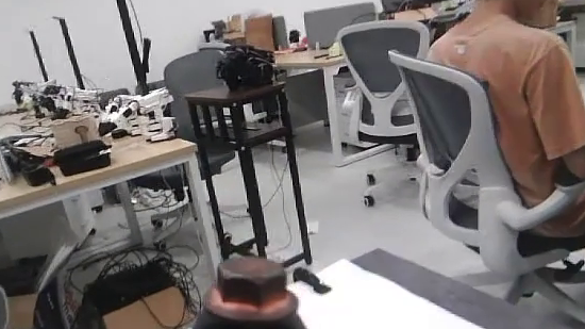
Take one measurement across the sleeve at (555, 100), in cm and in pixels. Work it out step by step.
True size ≈ 21.2 cm
Edge pixels: (541, 56), (572, 151)
Apparent size = √((572 − 541)² + (151 − 56)²) = 100 px
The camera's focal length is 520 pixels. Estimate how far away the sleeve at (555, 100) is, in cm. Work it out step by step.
Distance = focal length × true size / apparent size = 520 × 21.2 / 100 = 110.2 cm
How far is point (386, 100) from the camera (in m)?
2.605
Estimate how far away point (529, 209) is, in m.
1.284
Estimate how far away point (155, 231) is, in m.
2.927
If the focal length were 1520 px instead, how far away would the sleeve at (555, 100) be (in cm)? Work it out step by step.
Distance = focal length × true size / apparent size = 1520 × 21.2 / 100 = 322.2 cm
